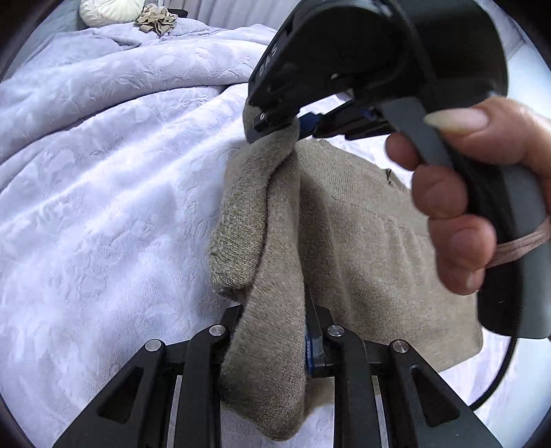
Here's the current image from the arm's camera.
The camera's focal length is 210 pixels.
What's the z-distance of point (100,242) from the camera, in inches? Reply in plain English. -> From the lens, point (100,242) is about 4.8 in away.
Need the farther of point (351,204) and point (348,347) from the camera. Reply in plain English. -> Measured from the camera, the farther of point (351,204) and point (348,347) is point (351,204).
If you measured straight from point (179,136) to point (130,146) with a ruler, what would you get, in inches? Reply in plain English. -> distance from point (179,136) to point (130,146) is roughly 2.3 in
I need the actual distance from point (175,194) to point (348,347), not the on-screen one. Use inches. Reply in plain English. -> The 3D distance between point (175,194) and point (348,347) comes to 6.7 in.
So how far is point (100,242) from point (280,212), in inches? Reply in plain English. -> The straight-line distance between point (100,242) and point (280,212) is 5.5 in.
Please determine whether point (179,136) is closer to the camera than point (280,212). -> No.
